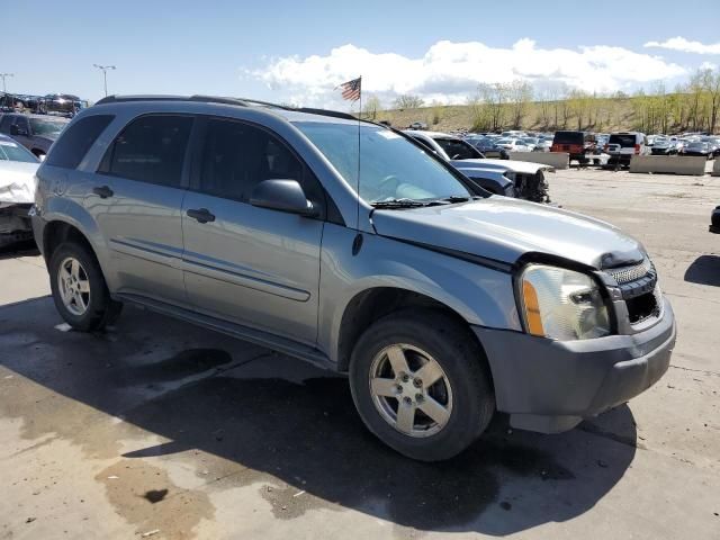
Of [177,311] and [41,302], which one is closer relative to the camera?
[177,311]

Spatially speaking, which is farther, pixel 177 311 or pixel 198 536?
pixel 177 311

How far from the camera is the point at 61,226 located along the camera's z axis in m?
5.12

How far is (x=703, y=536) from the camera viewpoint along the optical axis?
2.69m

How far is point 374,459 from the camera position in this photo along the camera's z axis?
3.27 m

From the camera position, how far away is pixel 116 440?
3412 millimetres

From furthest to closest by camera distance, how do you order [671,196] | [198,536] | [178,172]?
[671,196]
[178,172]
[198,536]

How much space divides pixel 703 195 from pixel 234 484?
21046 mm

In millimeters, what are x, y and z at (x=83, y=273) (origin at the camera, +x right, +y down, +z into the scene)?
(-2301, 33, 5000)

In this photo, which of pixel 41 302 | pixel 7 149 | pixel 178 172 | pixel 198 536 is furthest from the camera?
pixel 7 149

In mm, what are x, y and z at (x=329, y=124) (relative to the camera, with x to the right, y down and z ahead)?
(-210, -990, 4078)

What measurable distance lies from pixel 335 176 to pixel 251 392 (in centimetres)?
160

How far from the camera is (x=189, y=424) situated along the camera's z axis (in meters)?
3.60

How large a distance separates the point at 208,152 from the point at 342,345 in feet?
5.45

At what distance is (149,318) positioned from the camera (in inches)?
217

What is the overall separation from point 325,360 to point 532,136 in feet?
200

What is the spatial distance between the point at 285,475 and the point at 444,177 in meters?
2.39

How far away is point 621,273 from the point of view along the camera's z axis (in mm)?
3088

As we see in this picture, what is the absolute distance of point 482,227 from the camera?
318 cm

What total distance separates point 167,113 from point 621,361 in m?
3.45

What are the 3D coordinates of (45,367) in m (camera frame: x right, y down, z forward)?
(-2.31, 0.72, 4.42)

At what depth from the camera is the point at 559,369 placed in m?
2.78

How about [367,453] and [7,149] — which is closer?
[367,453]
